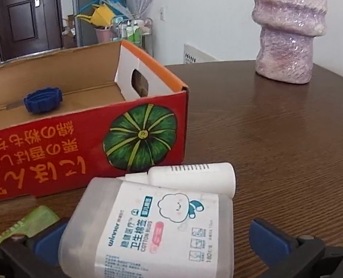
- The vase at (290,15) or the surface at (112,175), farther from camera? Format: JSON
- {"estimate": "vase at (290,15)"}
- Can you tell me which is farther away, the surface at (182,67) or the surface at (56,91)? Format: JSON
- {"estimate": "surface at (182,67)"}
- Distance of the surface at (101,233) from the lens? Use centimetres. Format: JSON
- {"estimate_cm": 10.1}
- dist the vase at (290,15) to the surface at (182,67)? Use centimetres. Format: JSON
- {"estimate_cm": 22.1}
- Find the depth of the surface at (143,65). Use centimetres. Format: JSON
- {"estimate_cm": 29.5}
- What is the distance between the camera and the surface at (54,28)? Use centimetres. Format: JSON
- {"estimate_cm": 391.8}
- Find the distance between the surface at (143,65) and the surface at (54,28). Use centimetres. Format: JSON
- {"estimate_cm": 445.4}
